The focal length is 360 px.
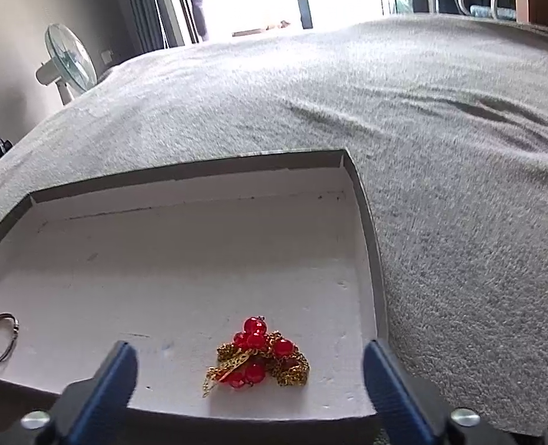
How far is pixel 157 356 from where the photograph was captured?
175 mm

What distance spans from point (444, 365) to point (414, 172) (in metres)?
0.17

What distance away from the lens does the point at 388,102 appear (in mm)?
399

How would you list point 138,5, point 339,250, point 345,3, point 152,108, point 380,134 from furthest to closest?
point 345,3 > point 138,5 > point 152,108 > point 380,134 > point 339,250

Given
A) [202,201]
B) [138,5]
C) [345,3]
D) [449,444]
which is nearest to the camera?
[449,444]

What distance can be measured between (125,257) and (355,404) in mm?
185

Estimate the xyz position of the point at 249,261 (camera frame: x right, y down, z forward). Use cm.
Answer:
(-1.5, 2.4, 22.3)

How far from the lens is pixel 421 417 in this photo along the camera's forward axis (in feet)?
0.23

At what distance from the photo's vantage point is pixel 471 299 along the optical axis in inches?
6.73

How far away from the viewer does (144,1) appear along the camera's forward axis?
198.9cm

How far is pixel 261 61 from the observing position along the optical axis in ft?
2.13

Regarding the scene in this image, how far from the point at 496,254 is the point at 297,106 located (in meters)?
0.30

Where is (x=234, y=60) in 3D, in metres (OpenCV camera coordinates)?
(-0.077, -0.337, 0.696)

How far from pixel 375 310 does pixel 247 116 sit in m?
0.33

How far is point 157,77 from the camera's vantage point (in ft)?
2.35

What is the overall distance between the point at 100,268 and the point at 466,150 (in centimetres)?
31.8

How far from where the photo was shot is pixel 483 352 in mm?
145

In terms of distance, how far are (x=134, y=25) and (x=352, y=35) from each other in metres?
2.00

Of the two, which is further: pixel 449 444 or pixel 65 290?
pixel 65 290

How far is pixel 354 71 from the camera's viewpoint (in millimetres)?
519

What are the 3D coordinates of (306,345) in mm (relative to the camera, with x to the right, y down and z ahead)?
(16, 60, 171)

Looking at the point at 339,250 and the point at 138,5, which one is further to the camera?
the point at 138,5

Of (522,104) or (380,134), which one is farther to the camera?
(522,104)
